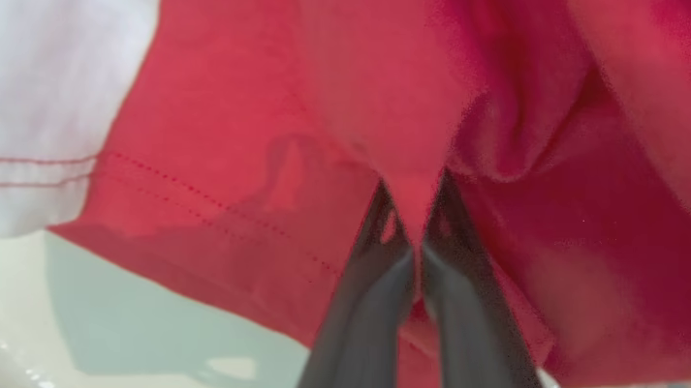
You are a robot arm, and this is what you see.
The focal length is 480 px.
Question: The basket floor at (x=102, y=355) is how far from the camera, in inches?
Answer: It's 6.0 inches away.

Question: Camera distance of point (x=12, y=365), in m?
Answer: It's roughly 0.151 meters from the lens.

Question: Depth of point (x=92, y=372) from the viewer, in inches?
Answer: It's roughly 6.1 inches from the lens.

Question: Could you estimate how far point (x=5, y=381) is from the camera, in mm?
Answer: Depth: 149 millimeters.

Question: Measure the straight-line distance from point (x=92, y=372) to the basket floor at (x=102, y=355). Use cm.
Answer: About 0.6 centimeters, straight-line.

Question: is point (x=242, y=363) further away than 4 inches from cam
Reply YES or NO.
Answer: YES.

